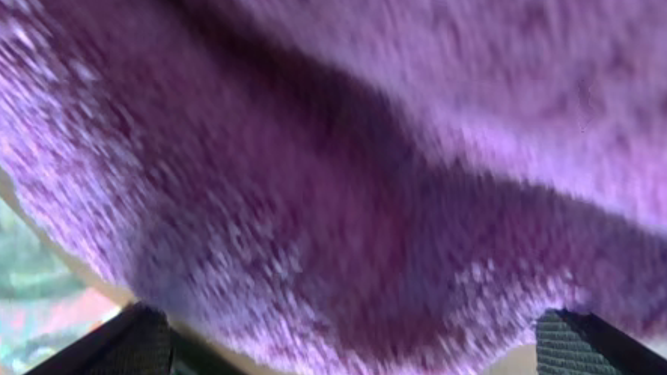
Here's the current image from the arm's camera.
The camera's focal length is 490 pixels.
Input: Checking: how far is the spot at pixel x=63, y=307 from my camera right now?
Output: roughly 119.2cm
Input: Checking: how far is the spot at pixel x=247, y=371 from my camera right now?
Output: roughly 43.3cm
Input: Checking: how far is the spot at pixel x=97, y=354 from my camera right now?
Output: roughly 7.3cm
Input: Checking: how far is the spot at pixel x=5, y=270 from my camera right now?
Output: roughly 110.5cm
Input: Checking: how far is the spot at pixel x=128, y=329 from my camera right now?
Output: roughly 8.2cm
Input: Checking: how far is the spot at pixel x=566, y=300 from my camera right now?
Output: roughly 9.9cm
